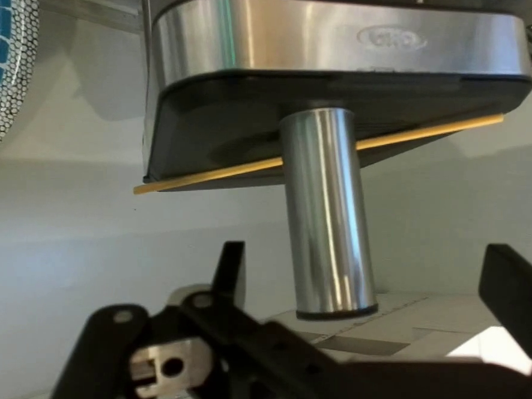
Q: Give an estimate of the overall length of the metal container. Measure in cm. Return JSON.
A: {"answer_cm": 8.0}
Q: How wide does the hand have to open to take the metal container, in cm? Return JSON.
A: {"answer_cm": 3.0}
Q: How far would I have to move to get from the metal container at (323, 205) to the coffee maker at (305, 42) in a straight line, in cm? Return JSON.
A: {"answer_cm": 5.9}
